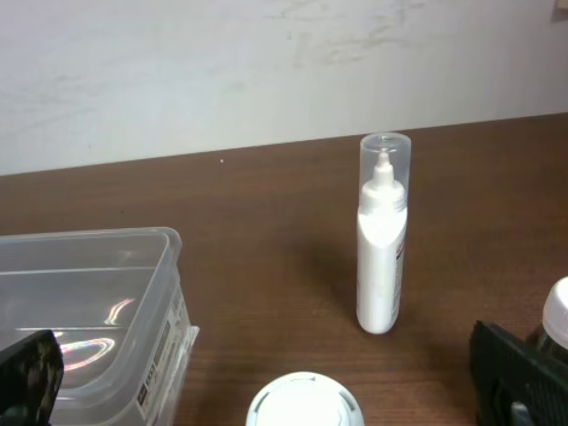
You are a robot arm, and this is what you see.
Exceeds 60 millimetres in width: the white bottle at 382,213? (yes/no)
No.
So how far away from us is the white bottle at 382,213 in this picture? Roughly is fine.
I'd estimate 246 millimetres.
